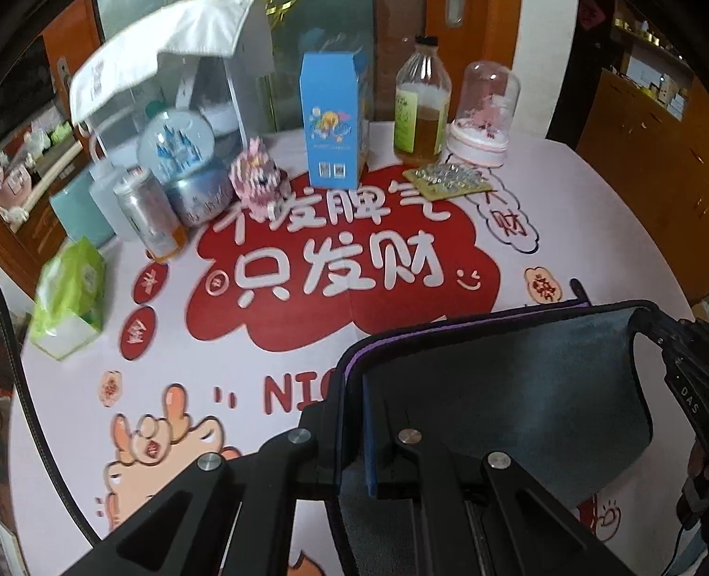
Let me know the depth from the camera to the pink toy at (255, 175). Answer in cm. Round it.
about 28 centimeters
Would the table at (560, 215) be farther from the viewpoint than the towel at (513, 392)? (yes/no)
yes
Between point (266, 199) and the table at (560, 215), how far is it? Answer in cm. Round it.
about 41 centimeters
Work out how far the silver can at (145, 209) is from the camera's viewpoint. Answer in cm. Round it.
about 24 centimeters
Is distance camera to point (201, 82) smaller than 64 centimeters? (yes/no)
yes
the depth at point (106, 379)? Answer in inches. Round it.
about 8 inches
